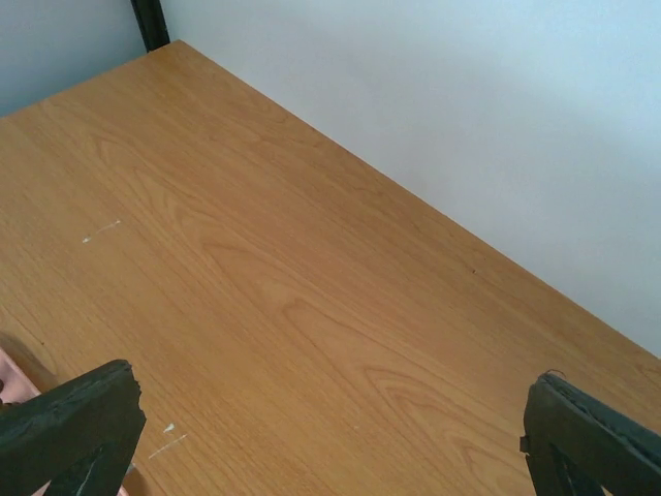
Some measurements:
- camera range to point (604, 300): 15.0 in
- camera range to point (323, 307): 15.0 in
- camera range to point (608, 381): 14.4 in
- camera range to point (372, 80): 16.1 in
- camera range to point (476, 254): 16.8 in
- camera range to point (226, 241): 16.2 in
